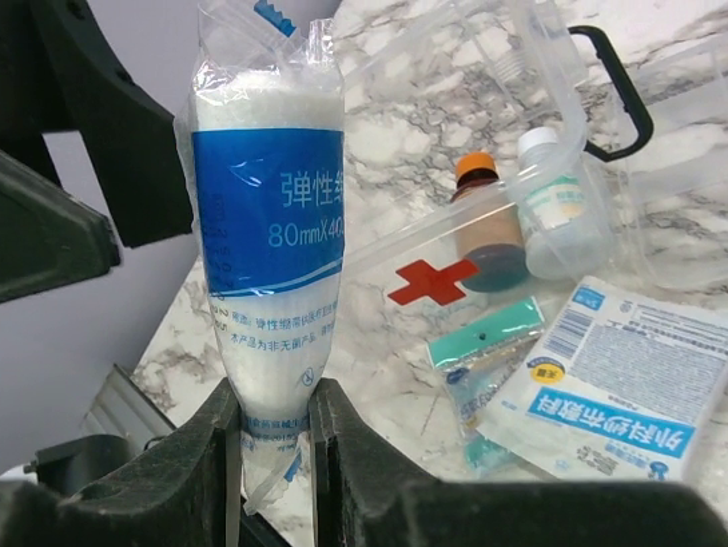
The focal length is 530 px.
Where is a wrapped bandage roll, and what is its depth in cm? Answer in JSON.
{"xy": [267, 254], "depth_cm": 11.3}
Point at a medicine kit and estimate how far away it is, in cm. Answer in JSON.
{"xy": [428, 281], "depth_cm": 32.6}
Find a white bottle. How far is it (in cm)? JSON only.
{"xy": [555, 201], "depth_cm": 27.4}
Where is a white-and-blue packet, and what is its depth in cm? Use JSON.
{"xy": [615, 388], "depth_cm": 27.2}
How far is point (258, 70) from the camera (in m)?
0.108
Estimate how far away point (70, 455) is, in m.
0.381
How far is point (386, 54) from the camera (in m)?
0.559
